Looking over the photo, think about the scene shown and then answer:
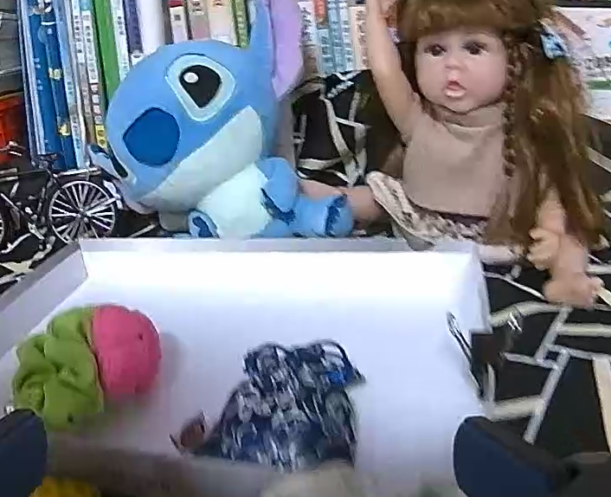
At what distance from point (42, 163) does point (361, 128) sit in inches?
11.18

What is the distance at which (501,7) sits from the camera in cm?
38.7

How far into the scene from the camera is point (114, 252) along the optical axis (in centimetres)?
47.1

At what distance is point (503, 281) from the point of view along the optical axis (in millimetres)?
431

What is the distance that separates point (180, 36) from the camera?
55.2 centimetres

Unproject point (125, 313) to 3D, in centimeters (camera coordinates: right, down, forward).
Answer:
(-8.8, 3.2, 30.8)

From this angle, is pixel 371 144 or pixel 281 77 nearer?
pixel 281 77

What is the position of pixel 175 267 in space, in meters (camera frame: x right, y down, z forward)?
(-0.093, 0.014, 0.457)

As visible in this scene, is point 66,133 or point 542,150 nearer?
point 542,150

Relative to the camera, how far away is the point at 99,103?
0.573m

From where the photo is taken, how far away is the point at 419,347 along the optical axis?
357 mm

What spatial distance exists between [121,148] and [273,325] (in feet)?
0.584

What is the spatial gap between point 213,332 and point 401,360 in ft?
0.388

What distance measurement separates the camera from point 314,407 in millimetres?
268

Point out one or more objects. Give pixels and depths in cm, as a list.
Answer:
- dark blue flowered drawstring pouch (286, 407): 27.1 cm

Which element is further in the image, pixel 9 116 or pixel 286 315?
pixel 9 116

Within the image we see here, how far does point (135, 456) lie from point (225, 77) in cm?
28.8

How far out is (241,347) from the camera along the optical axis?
373 millimetres
